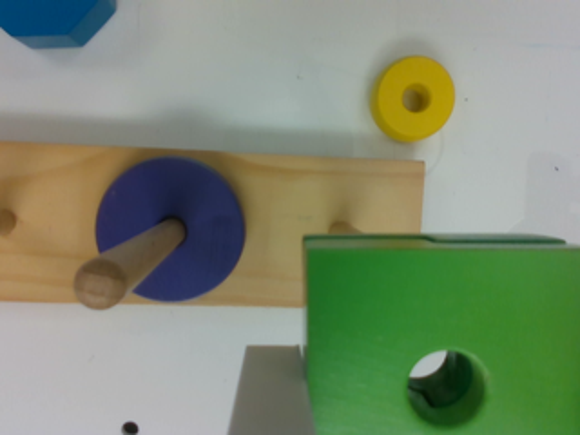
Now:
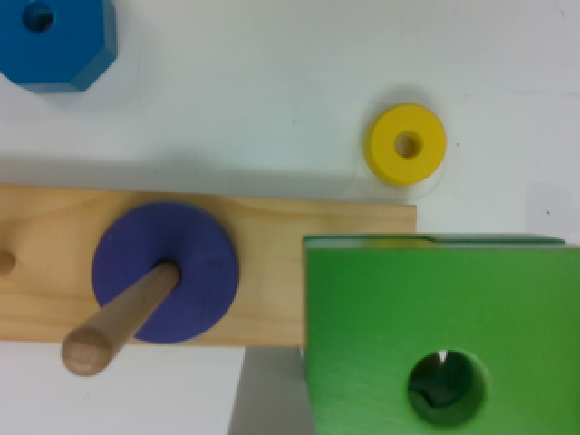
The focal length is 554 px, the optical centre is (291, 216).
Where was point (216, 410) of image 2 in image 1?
[223, 370]
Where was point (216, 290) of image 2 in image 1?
[222, 248]
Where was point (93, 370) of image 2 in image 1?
[107, 303]
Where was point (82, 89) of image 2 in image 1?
[80, 44]
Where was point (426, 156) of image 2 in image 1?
[435, 110]
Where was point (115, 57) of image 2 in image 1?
[113, 10]
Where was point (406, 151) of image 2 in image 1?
[414, 105]
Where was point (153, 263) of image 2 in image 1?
[158, 219]
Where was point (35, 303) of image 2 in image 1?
[37, 263]
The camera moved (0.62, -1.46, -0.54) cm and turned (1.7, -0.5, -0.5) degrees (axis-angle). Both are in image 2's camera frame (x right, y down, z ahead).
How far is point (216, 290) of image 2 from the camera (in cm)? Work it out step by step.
Same point in image 1: (222, 248)
Lens distortion: small
Without the rotation = (222, 248) rotated by (-1.7, 0.5, 0.5) degrees = (226, 264)
Parallax in y = 264 - 290 = -26 px
Pixels from centre = 264 - 216 = 48 px
Depth = (focal length * move down - pixels from centre * move ahead) / parallax = (554 * (-1.46) - 48 * (-0.54)) / (-26) = (-808.84 - (-25.92)) / (-26) = -782.92 / (-26) = 30.1 cm
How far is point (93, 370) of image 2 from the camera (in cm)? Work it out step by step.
Same point in image 1: (107, 303)
Lens distortion: small
Without the rotation = (107, 303) rotated by (-1.7, 0.5, 0.5) degrees = (111, 318)
Parallax in y = 318 - 370 = -52 px
Pixels from centre = 318 - 216 = 102 px
Depth = (focal length * move down - pixels from centre * move ahead) / parallax = (554 * (-1.46) - 102 * (-0.54)) / (-52) = (-808.84 - (-55.08)) / (-52) = -753.76 / (-52) = 14.5 cm
